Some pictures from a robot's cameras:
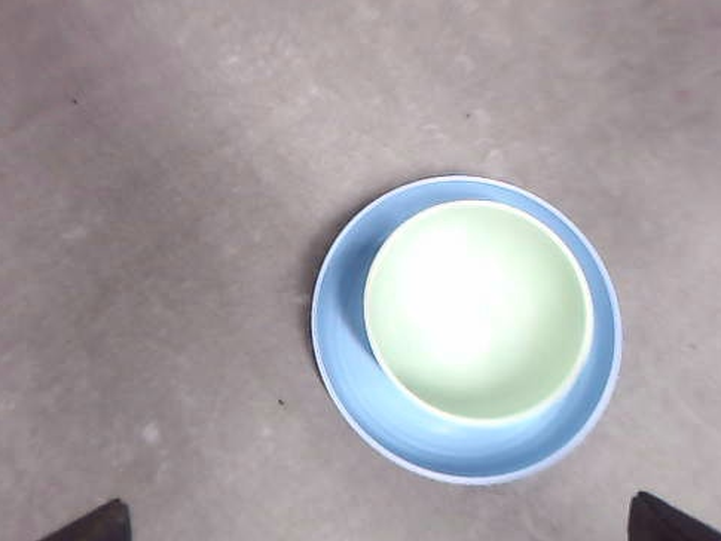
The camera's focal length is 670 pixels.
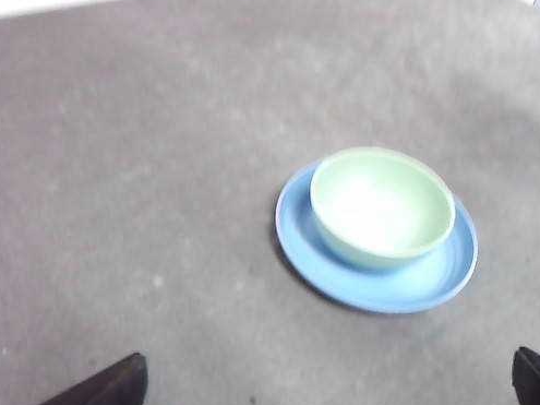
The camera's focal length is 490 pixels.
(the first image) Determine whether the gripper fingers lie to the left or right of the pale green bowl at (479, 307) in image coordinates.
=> Left
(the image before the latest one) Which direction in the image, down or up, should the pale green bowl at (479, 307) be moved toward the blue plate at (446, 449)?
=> Down
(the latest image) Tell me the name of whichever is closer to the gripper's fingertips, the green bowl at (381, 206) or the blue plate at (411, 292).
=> The blue plate
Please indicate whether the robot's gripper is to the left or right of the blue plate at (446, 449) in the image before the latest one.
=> Left
